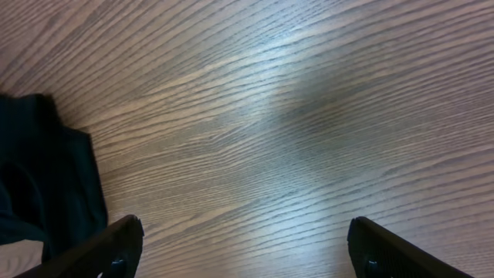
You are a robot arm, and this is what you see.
> Along the approach axis only, how far from the fingertips to the dark fabric at pixel column 52, row 201?
186 millimetres
> Tell me the sideways distance I'd have to cover to line up with the dark fabric at pixel column 52, row 201.
252 millimetres to the left
